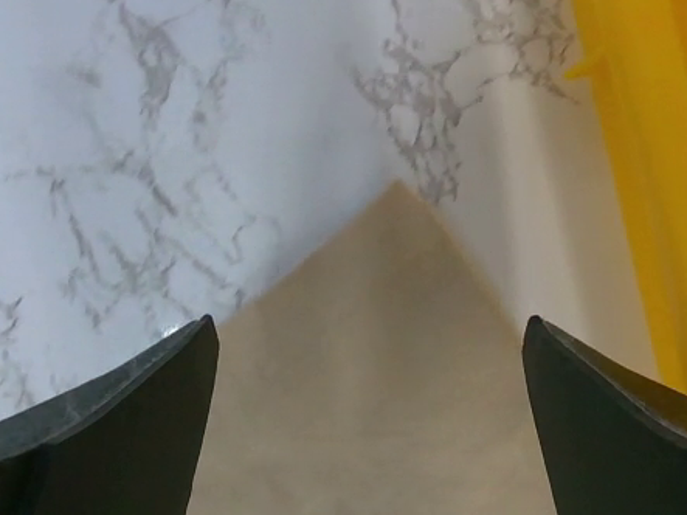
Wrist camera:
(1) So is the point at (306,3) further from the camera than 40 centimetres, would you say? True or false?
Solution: False.
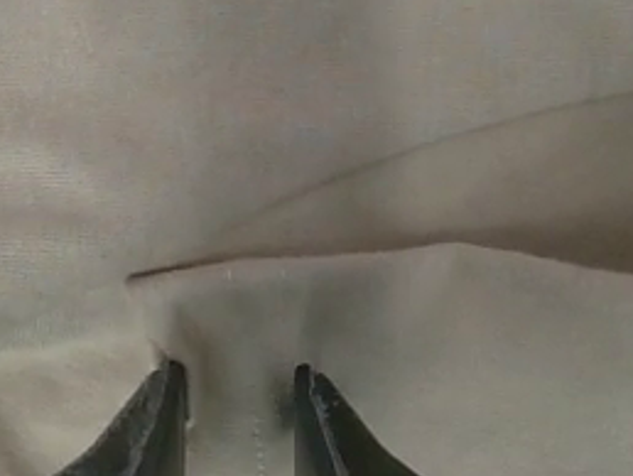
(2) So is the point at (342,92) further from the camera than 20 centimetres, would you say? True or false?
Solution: False.
